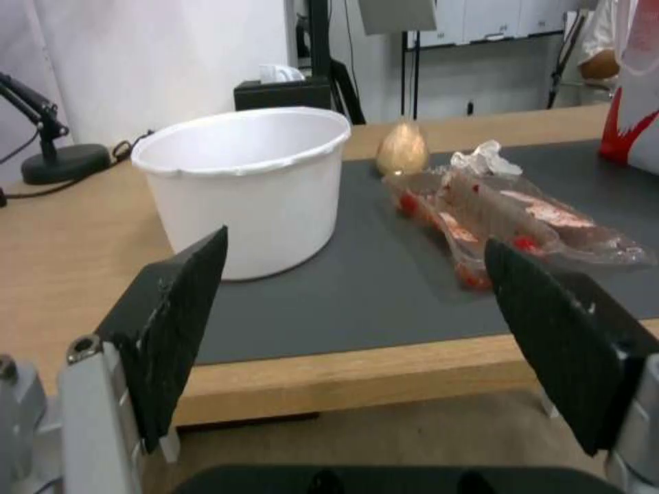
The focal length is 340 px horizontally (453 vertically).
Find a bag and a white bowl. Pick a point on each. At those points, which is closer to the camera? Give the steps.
Bag: pixel (630, 138), depth ≈ 46.7 cm
White bowl: pixel (257, 172), depth ≈ 27.2 cm
Comparison: 27.2 < 46.7
Closer to the camera: white bowl
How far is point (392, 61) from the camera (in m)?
2.87
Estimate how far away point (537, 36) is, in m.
2.76
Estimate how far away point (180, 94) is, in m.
0.82
